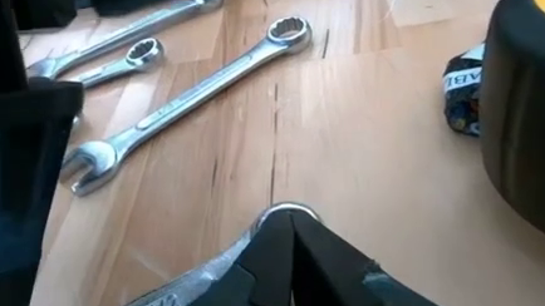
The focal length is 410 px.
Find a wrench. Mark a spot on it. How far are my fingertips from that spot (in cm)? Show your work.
Where the fingertips would meet: pixel (292, 225), depth ≈ 10.9 cm
Wrench: pixel (98, 154), depth ≈ 18.5 cm
Forward = object depth − fingertip depth = 18.5 − 10.9 = 7.6 cm
Right of the fingertips ≈ -8.1 cm
Down from the fingertips ≈ -1.9 cm
Distance = √(forward² + right² + down²) = √(7.6² + (-8.1)² + (-1.9)²) = 11.3 cm
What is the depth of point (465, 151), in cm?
14.3
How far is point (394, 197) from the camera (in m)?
0.14
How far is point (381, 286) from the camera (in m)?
0.07
